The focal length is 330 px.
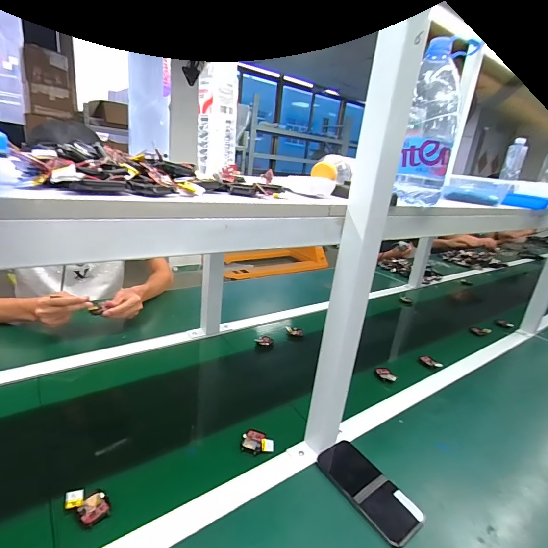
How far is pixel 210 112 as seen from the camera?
0.56 m

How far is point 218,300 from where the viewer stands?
2.760ft

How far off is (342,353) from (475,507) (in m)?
0.30

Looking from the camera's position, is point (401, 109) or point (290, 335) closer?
point (401, 109)

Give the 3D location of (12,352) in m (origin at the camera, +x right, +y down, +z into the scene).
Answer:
(-0.588, 0.177, 0.752)

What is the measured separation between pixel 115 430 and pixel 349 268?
3.114ft

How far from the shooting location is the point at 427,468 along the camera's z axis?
1.821 ft

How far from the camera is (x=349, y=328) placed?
47.8 centimetres

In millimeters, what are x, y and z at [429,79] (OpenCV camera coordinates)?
(232, -290, 497)

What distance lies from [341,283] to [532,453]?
0.49 meters

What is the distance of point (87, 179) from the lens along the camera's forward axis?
288 millimetres

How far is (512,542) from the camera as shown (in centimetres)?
44.6

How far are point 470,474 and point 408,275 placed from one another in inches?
36.06

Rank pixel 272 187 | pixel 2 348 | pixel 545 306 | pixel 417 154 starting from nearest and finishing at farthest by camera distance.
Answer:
pixel 272 187 → pixel 417 154 → pixel 2 348 → pixel 545 306

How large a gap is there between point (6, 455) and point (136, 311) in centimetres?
60.3

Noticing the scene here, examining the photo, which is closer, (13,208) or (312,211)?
(13,208)

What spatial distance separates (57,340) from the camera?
0.82 m

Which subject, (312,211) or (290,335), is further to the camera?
(290,335)

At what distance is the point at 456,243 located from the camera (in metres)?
1.72

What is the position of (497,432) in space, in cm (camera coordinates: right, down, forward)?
(42.3, 29.9, 63.1)

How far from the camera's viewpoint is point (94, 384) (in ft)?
2.84

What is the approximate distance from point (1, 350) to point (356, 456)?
782 millimetres

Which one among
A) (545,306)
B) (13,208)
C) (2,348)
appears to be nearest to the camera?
(13,208)
